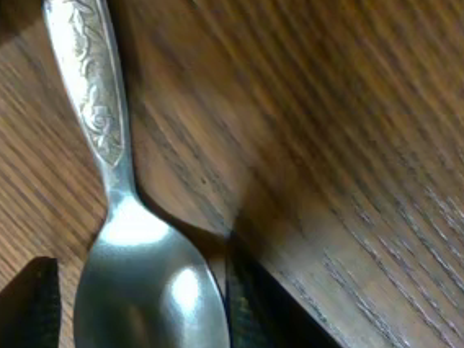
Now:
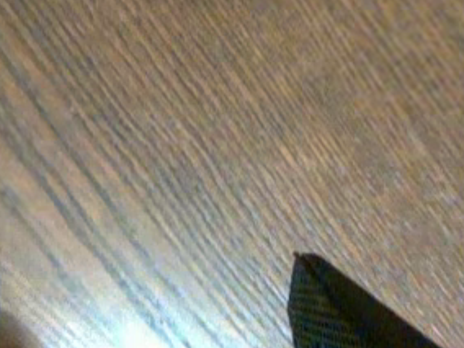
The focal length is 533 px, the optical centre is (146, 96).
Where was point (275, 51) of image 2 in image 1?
out of view
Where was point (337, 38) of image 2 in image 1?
out of view
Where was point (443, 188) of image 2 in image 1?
out of view
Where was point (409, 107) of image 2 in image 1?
out of view
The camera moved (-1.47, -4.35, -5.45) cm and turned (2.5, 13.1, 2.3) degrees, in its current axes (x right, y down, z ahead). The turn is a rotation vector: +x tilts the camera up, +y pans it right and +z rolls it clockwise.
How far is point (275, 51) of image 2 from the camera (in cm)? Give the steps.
Match in image 1: out of view, so can't triangulate
Estimated depth ~ 13.3 cm
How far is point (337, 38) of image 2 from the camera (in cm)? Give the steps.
Match in image 1: out of view, so can't triangulate
Estimated depth ~ 13.3 cm
